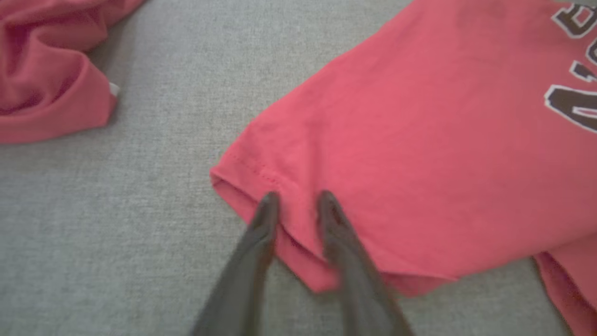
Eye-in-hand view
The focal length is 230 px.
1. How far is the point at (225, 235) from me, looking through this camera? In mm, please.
~96 mm
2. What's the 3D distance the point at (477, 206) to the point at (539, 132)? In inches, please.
~2.2 in
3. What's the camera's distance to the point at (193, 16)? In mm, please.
~151 mm
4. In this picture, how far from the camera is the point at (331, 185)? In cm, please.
~10.3 cm
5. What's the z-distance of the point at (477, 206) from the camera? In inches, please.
~3.7 in
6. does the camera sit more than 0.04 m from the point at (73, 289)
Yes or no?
yes
